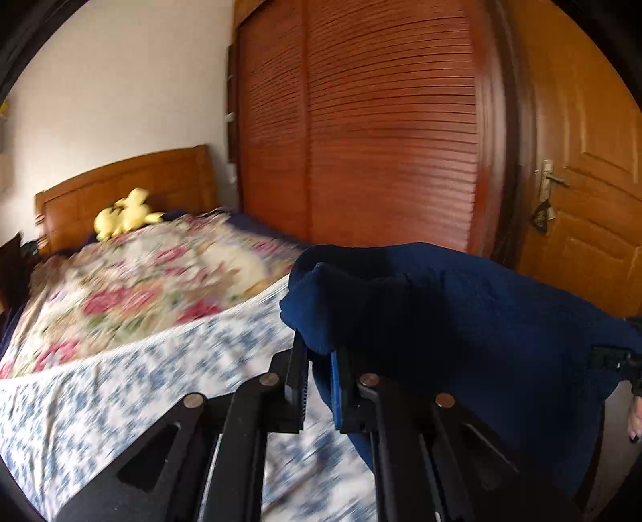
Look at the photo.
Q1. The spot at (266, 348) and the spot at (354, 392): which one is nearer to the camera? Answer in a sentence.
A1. The spot at (354, 392) is nearer.

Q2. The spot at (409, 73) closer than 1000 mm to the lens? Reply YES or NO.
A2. YES

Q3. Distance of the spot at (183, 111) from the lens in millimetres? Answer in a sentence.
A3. It's roughly 1358 mm from the lens.

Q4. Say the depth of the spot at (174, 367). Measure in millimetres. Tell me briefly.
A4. Depth: 428 mm.

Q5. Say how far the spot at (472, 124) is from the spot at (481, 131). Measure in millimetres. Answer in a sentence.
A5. It comes to 31 mm.

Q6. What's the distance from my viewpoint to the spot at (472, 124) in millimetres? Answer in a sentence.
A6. I'd estimate 427 mm.

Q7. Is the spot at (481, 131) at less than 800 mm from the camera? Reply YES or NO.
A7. YES

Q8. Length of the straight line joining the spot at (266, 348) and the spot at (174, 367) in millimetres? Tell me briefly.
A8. Estimated: 210 mm.

